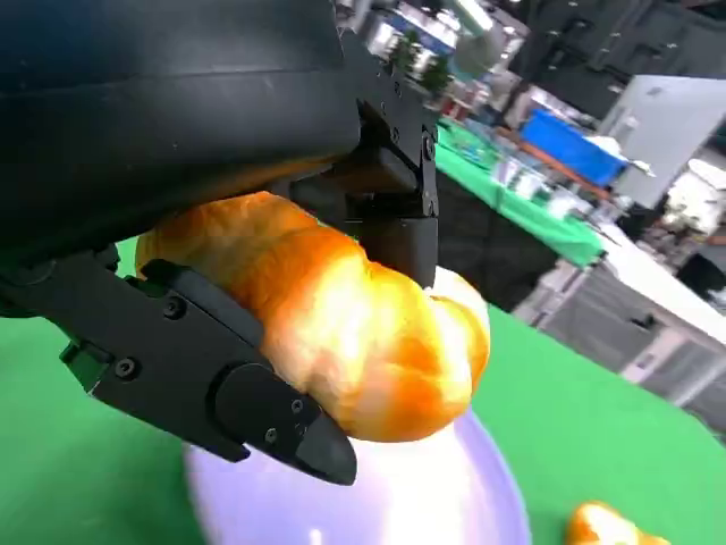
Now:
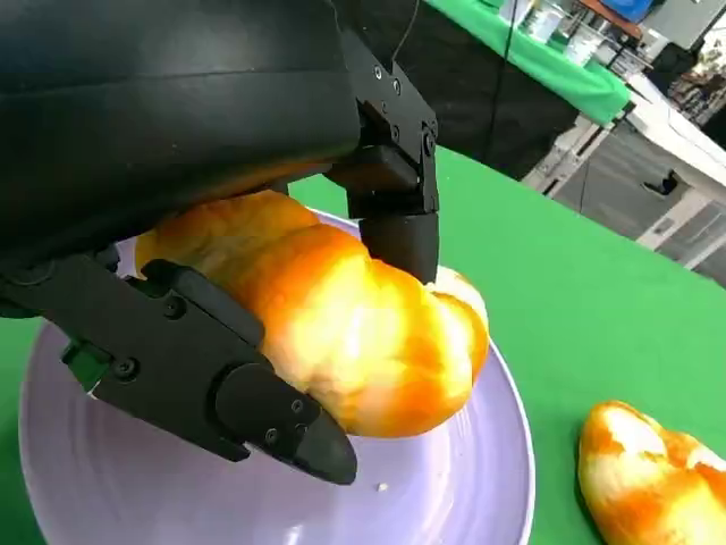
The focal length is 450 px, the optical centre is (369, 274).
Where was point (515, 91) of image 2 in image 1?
[505, 236]
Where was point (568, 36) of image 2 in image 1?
[550, 194]
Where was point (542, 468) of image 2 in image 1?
out of view
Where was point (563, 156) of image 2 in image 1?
[548, 292]
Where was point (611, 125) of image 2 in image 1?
[589, 268]
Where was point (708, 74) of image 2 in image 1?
[678, 223]
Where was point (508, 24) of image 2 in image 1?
[499, 184]
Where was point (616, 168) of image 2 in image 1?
[601, 303]
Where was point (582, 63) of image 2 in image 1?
[559, 216]
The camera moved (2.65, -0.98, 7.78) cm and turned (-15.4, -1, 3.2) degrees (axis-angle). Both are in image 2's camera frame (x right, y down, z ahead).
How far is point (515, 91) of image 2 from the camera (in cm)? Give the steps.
Same point in image 1: (505, 236)
Lens distortion: small
Corrected for the turn = (505, 236) rotated by (15.4, 1, -3.2) degrees = (517, 99)
Shift in y = 99 - 91 = 8 px, too small to triangulate
Depth by eye: about 84.6 cm
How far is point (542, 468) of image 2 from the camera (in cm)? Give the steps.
Same point in image 1: out of view, so can't triangulate
Depth by eye: about 22.3 cm
